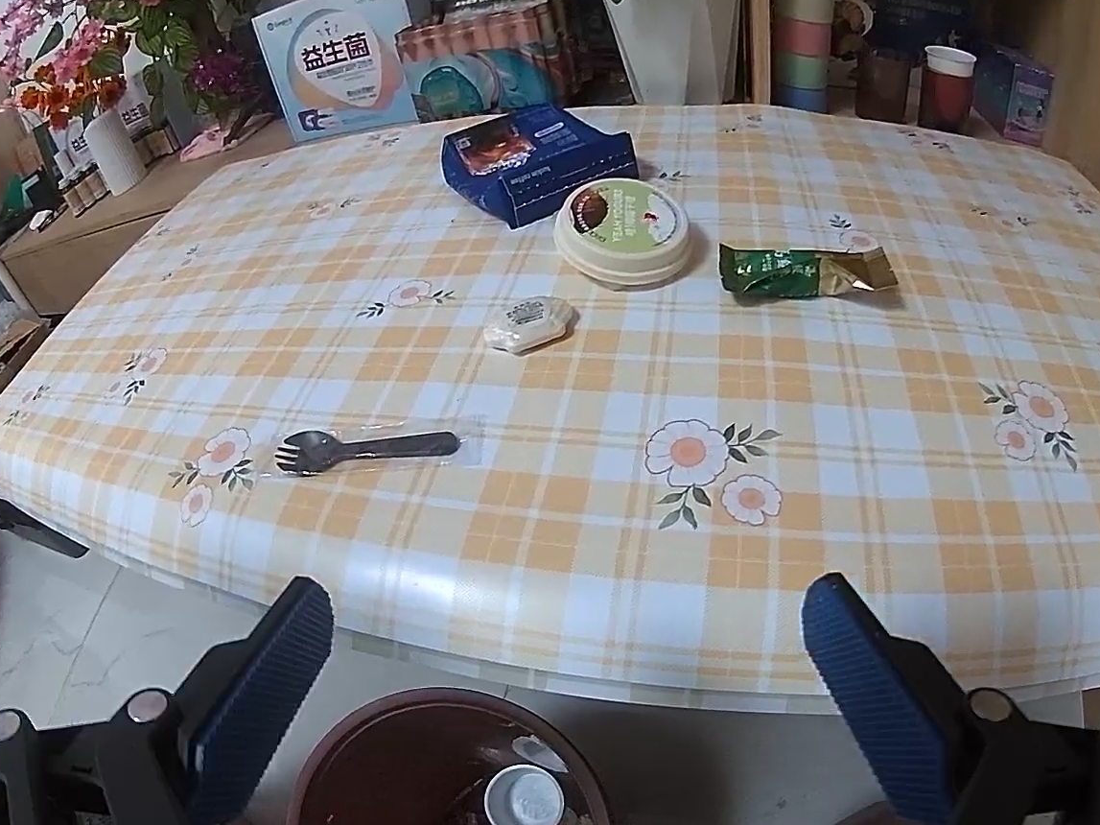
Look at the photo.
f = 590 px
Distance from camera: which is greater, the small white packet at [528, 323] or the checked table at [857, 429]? The small white packet
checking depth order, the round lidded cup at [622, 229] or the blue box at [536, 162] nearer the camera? The round lidded cup
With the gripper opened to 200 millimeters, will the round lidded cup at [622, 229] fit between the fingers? Yep
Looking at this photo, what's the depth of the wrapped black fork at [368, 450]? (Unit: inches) 11.8 inches
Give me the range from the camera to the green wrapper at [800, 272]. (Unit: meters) 0.323 meters
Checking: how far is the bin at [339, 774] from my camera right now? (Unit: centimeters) 41.2 centimeters
